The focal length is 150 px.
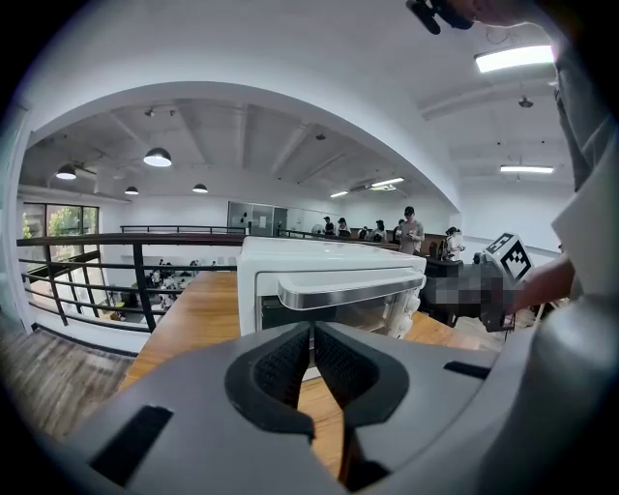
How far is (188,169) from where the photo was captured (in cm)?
390.2

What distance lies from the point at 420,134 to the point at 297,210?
481.1 centimetres

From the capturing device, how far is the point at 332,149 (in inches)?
140.61

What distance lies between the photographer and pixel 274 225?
5.902 m

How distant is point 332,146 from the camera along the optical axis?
3.434m

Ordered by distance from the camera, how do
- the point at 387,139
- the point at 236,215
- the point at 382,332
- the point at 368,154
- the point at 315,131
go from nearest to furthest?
the point at 382,332, the point at 387,139, the point at 315,131, the point at 368,154, the point at 236,215

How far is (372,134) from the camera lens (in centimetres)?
128.9

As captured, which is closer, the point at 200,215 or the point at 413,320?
the point at 413,320

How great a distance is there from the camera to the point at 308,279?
19.4 cm

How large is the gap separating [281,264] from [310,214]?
6004 mm

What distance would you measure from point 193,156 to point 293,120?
11.117ft

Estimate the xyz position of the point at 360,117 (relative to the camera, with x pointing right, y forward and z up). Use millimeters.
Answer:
(559, 1203, 1424)

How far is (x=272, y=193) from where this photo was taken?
5.569 m

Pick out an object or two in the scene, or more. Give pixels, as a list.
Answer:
- silver handle (350, 291)

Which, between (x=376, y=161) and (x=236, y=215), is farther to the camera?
(x=236, y=215)

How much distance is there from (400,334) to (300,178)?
604.7 centimetres

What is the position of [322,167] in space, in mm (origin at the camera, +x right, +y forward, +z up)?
(488, 4566, 2787)

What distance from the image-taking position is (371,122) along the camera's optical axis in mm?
1284
